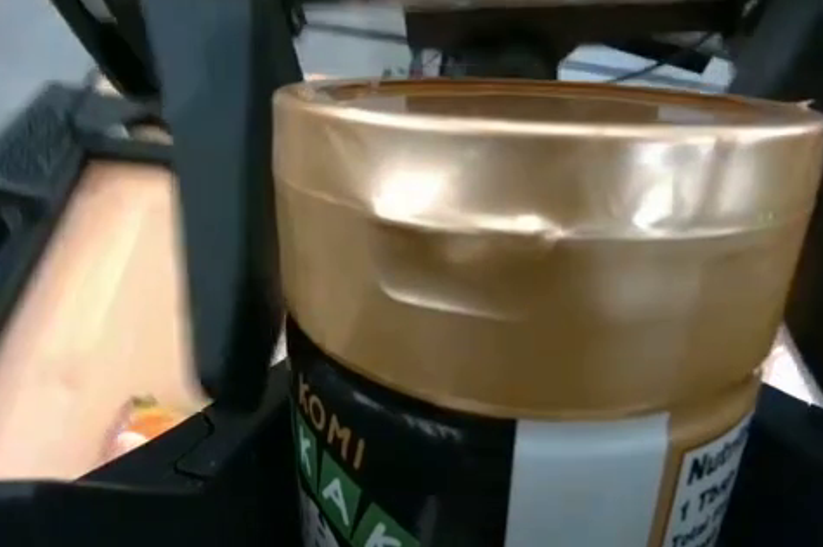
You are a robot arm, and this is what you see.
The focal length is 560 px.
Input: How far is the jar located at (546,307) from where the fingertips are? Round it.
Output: I estimate 6 centimeters.
